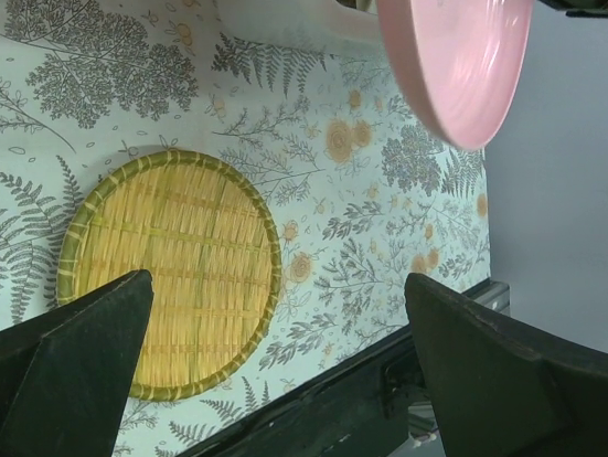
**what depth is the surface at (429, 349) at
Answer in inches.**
5 inches

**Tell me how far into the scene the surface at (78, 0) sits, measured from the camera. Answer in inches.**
11 inches

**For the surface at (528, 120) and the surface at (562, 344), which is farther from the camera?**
the surface at (528, 120)

